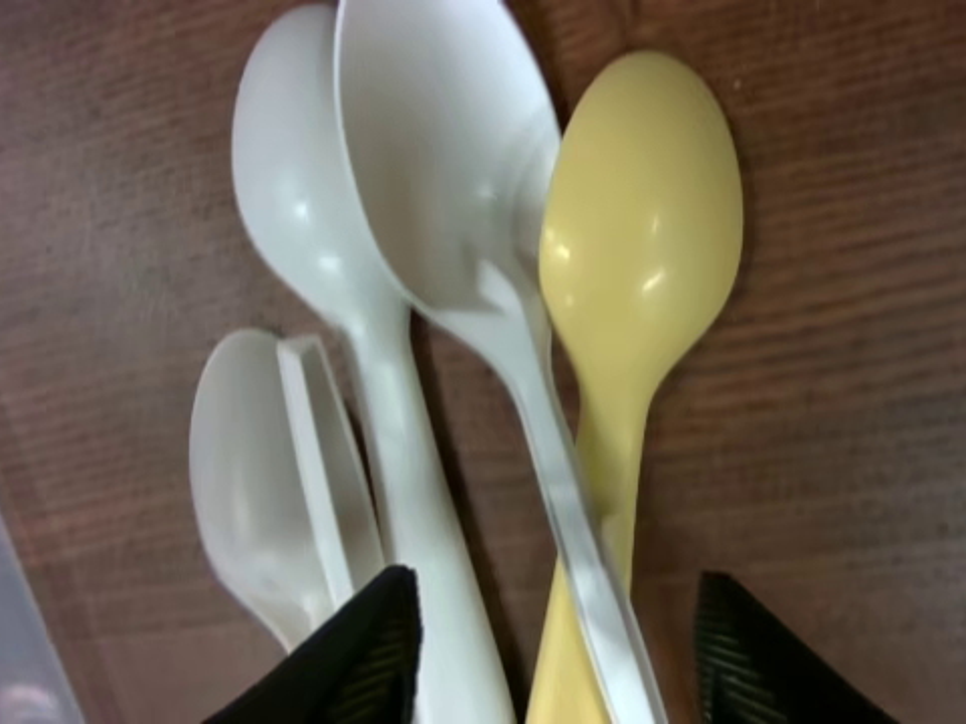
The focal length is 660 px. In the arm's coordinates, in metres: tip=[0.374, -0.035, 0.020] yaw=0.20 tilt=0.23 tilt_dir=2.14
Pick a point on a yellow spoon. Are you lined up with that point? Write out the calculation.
Yellow spoon: at (638, 250)
Going straight down, the gripper lands at: (564, 537)
Offset right in the picture ≈ 0.011 m
Offset up in the picture ≈ 0.050 m
Picture right, in the arm's axes = (cos(yaw), sin(yaw)) = (cos(0.20), sin(0.20)) = (0.980, 0.199)
Picture up, in the arm's axes = (-sin(yaw), cos(yaw)) = (-0.199, 0.980)
Move = offset right · picture right + offset up · picture up = 0.011 · (0.980, 0.199) + 0.050 · (-0.199, 0.980) = (0.001, 0.051) m
Target = tip + move = (0.374, -0.035) + (0.001, 0.051) = (0.375, 0.016) m
Length of the move = √(0.001² + 0.051²) = 0.051 m
Lined up (within 0.02 m)? 0.051 ≥ 0.02, so no
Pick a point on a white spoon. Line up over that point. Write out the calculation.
White spoon: at (294, 190)
Going straight down, the gripper lands at: (564, 537)
Offset right in the picture ≈ -0.046 m
Offset up in the picture ≈ 0.059 m
Picture right, in the arm's axes = (cos(yaw), sin(yaw)) = (cos(0.20), sin(0.20)) = (0.980, 0.199)
Picture up, in the arm's axes = (-sin(yaw), cos(yaw)) = (-0.199, 0.980)
Move = offset right · picture right + offset up · picture up = -0.046 · (0.980, 0.199) + 0.059 · (-0.199, 0.980) = (-0.057, 0.049) m
Target = tip + move = (0.374, -0.035) + (-0.057, 0.049) = (0.317, 0.014) m
Length of the move = √((-0.057)² + 0.049²) = 0.075 m
Already lined up (within 0.02 m)? 0.075 ≥ 0.02, so no
